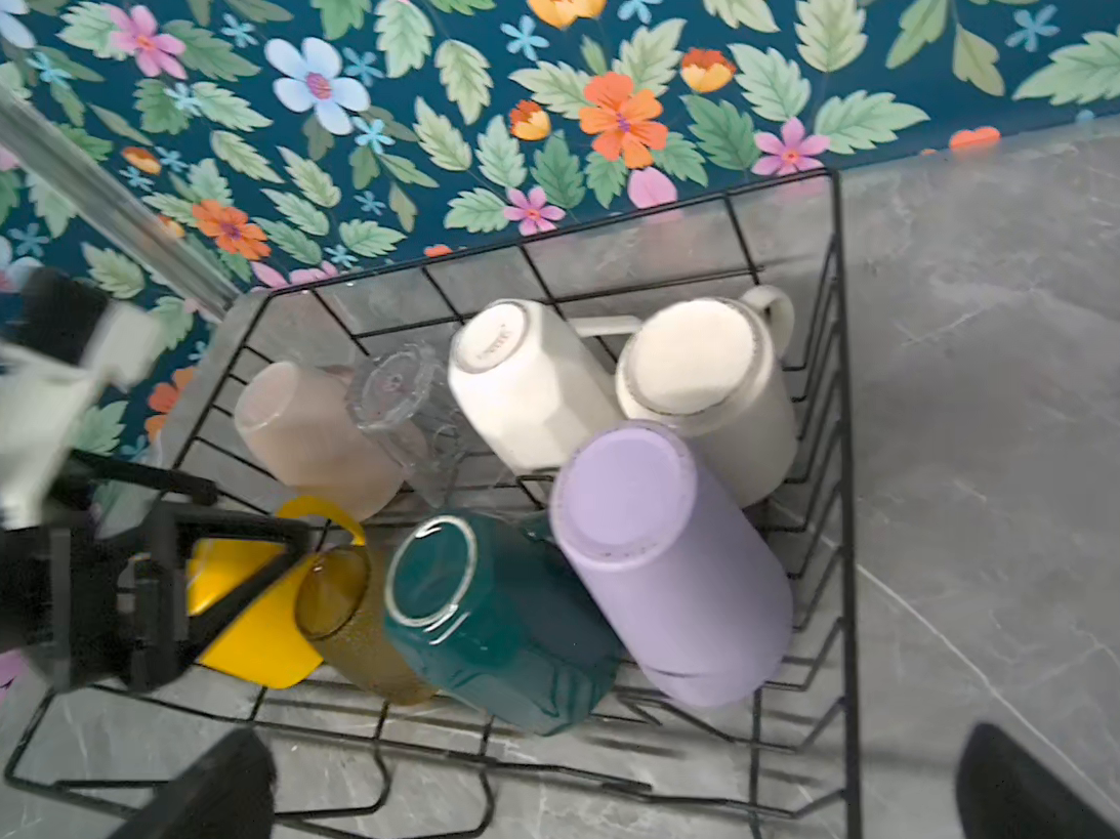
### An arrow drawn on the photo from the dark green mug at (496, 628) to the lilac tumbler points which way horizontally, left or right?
right

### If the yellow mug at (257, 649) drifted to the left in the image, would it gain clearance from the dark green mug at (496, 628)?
yes

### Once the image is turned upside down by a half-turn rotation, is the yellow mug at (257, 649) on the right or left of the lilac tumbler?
right

